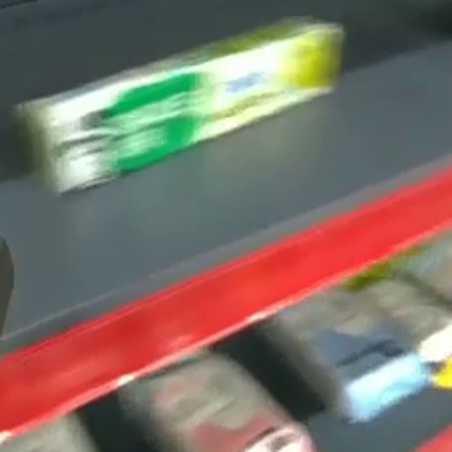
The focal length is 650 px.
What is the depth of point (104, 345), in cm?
34.3
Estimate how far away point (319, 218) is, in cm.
38.8
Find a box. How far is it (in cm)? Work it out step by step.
Pixel: (118, 124)
Endpoints: (175, 58), (201, 140)
Size in pixels = √((201 − 175)² + (140 − 58)²) = 86 px
Real size ≈ 5.6 cm
Distance from the camera = focal length × real size ÷ size in pixels = 650 × 5.6 ÷ 86 = 42.3 cm
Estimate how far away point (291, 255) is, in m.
0.382
